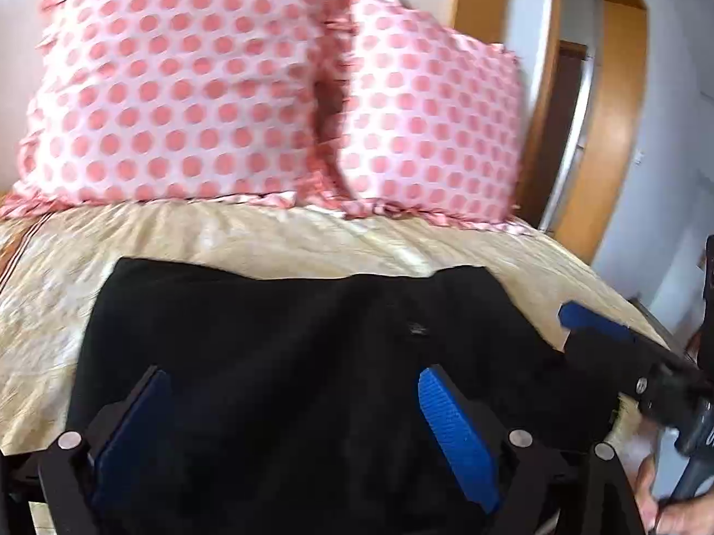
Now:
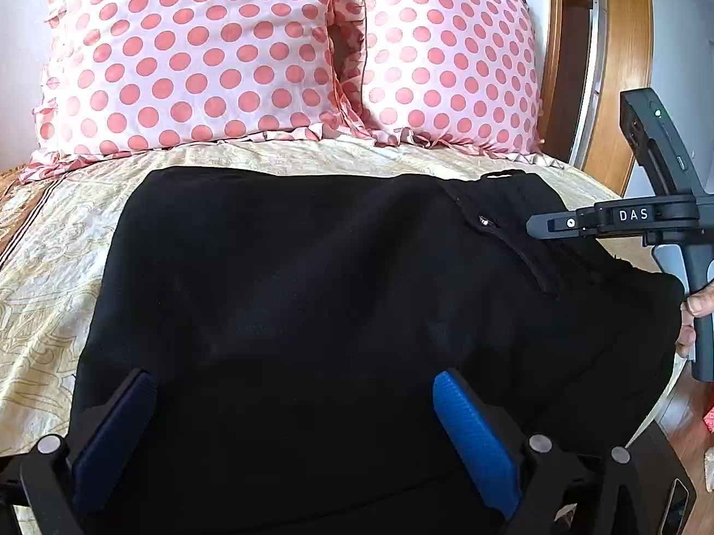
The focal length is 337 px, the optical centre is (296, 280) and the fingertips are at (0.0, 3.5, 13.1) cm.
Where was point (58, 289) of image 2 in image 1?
[37, 366]
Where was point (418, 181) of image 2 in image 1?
[365, 283]
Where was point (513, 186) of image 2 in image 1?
[462, 283]
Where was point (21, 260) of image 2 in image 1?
[2, 322]
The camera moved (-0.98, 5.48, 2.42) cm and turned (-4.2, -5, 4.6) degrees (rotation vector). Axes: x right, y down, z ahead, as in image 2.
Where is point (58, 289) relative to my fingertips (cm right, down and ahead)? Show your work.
Same point in image 1: (37, 366)
Lens distortion: too large to triangulate
Estimated depth ≈ 17.6 cm
Right of the camera ≈ -15.2 cm
Down from the camera ≈ 0.6 cm
From the fingertips = (right, down, depth) − fingertips = (-15.2, 0.6, 17.6) − (0.0, 3.5, 13.1) = (-15.2, -2.9, 4.5) cm
If I closed now, would that point be between the fingertips? no
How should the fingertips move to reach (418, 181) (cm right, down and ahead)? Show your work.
Same point in image 1: (365, 283)
Lens distortion: too large to triangulate
Estimated depth ≈ 22.4 cm
Right of the camera ≈ 8.8 cm
Down from the camera ≈ -7.2 cm
From the fingertips = (right, down, depth) − fingertips = (8.8, -7.2, 22.4) − (0.0, 3.5, 13.1) = (8.8, -10.7, 9.3) cm
If I closed now, would that point be between the fingertips? no
